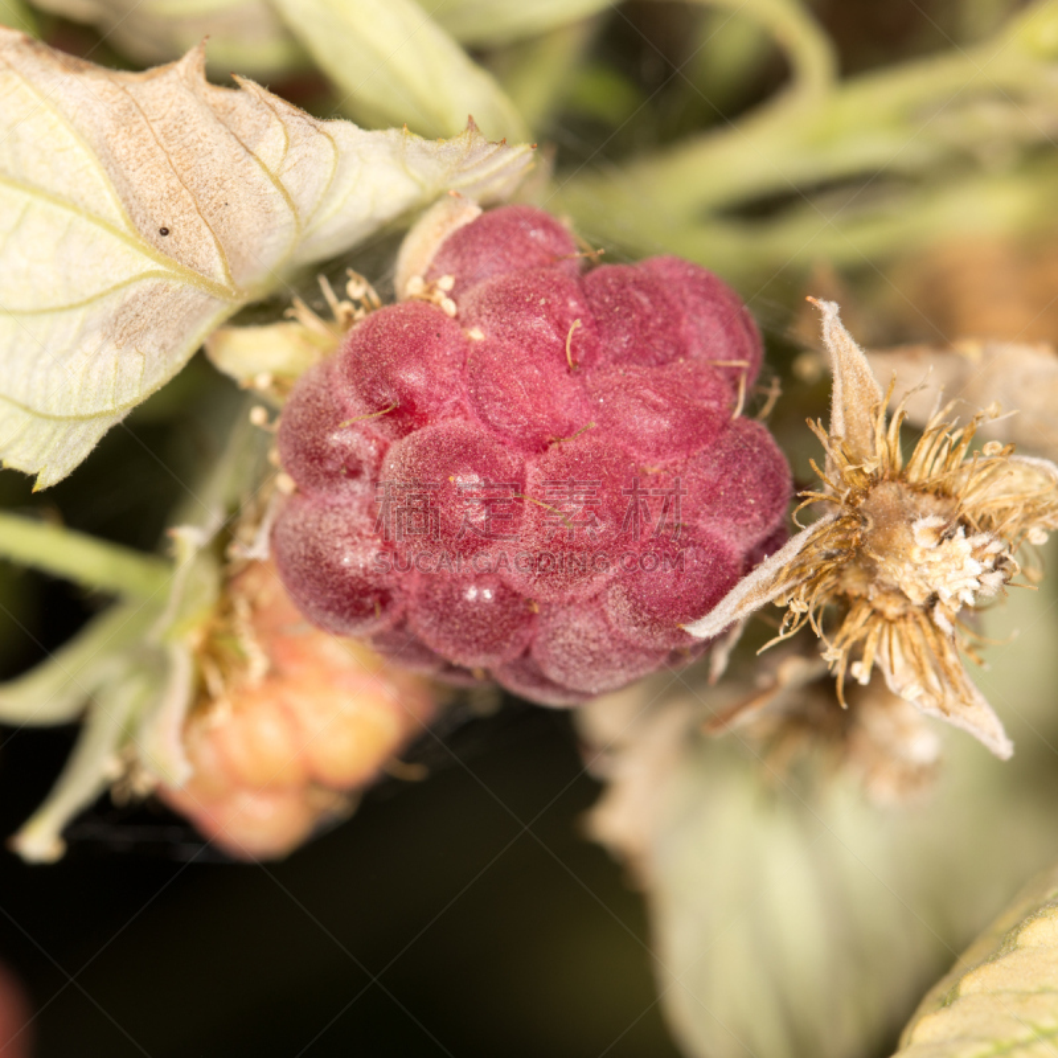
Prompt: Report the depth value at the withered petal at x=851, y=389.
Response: 4.5 centimetres

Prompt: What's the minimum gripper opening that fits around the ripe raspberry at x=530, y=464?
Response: 1.6 centimetres

